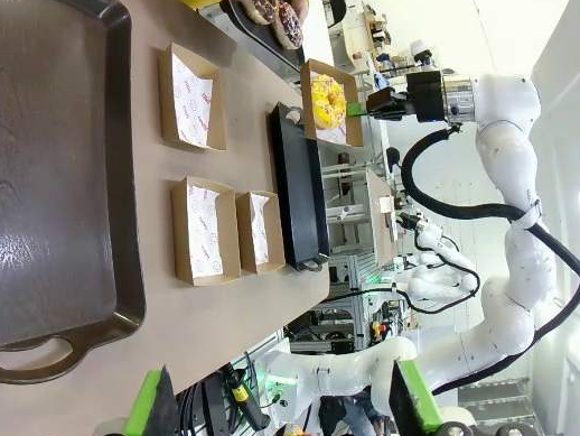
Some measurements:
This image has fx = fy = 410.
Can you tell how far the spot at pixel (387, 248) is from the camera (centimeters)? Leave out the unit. 276.1
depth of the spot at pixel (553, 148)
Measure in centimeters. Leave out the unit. 311.6
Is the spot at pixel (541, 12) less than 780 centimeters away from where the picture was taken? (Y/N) Y
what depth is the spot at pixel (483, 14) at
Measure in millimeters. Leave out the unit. 4208
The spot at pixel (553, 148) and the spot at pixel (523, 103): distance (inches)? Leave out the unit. 127.9
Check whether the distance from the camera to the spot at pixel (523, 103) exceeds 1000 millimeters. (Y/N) N
